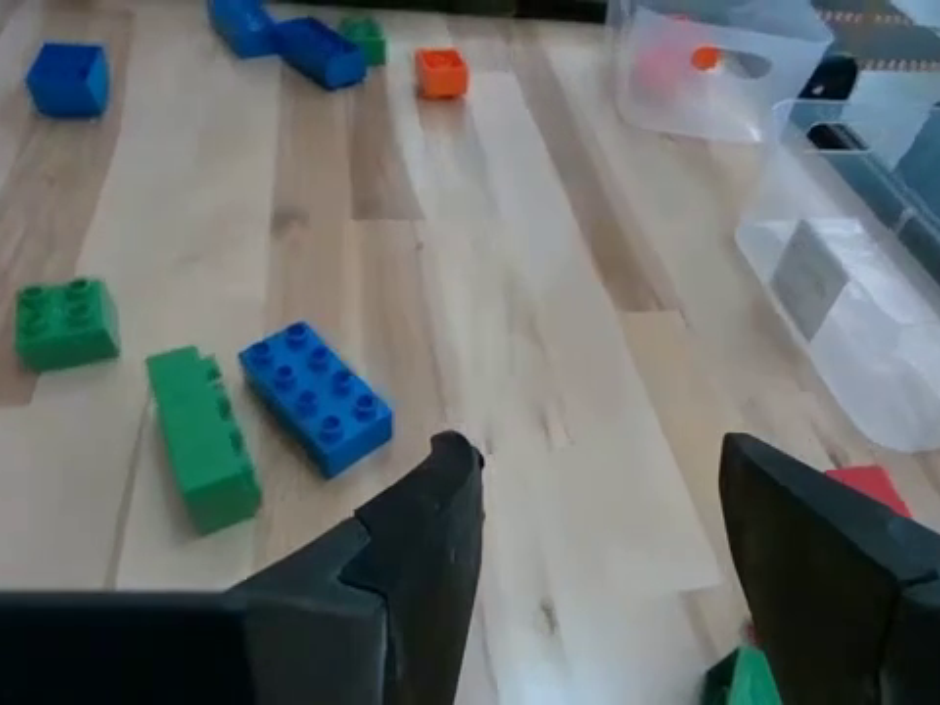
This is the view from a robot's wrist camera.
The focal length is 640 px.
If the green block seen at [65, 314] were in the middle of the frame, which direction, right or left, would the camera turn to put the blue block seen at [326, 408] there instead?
right
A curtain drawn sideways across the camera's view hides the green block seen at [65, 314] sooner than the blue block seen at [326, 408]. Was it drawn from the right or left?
left
